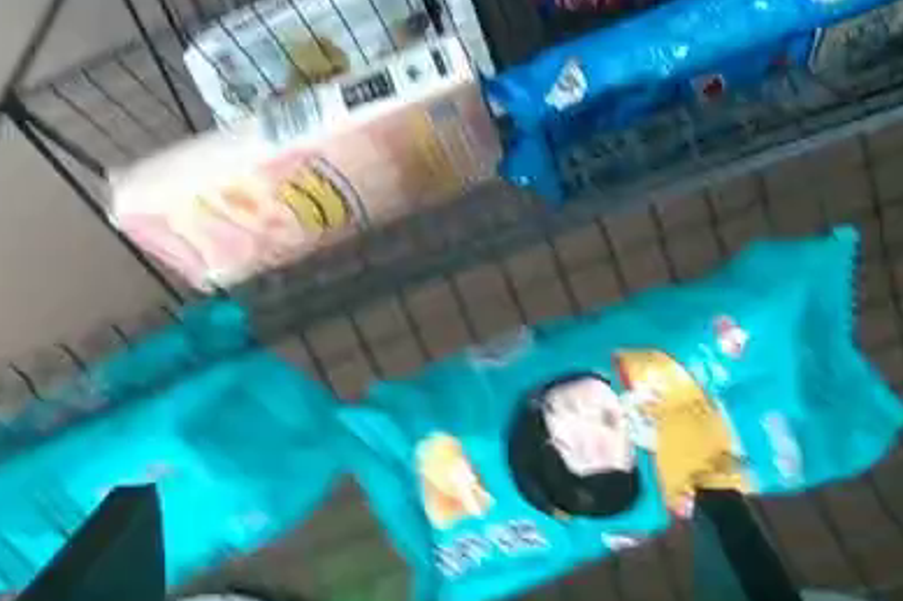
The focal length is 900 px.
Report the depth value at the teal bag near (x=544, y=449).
The depth is 19.1 centimeters.
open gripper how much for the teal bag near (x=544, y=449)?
I'd estimate 4.7 centimeters.
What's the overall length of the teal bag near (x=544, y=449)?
It's about 11.4 centimeters long.
